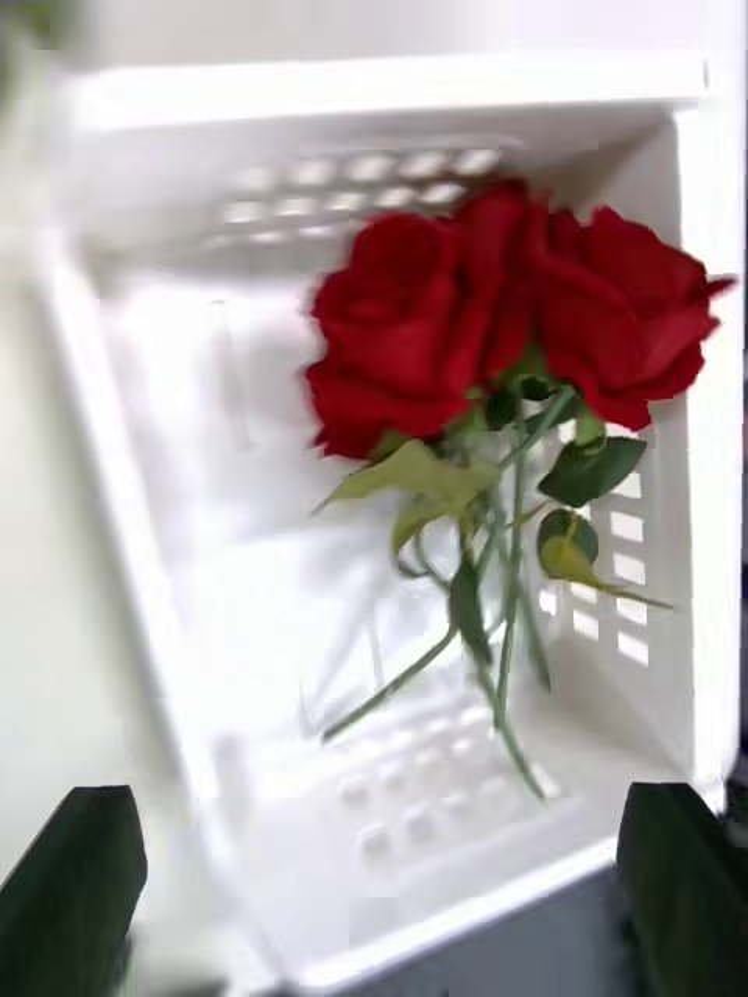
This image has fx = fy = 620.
Input: Would a 1 cm gap between the fingers be too small for the leaf located at (575, 475)? (Y/N)
Output: Y
Input: When the leaf located at (575, 475) is moved to the rose located at (611, 309), is the motion up or down in the image?
Output: up
